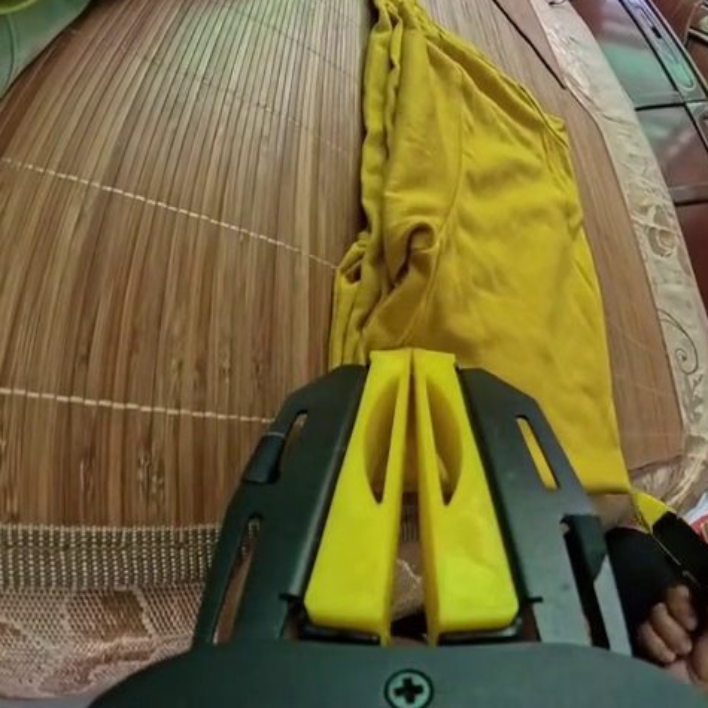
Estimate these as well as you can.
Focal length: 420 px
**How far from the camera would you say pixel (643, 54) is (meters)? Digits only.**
1.000

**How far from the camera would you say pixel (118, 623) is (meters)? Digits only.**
0.104

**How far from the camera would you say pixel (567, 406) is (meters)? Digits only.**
0.284

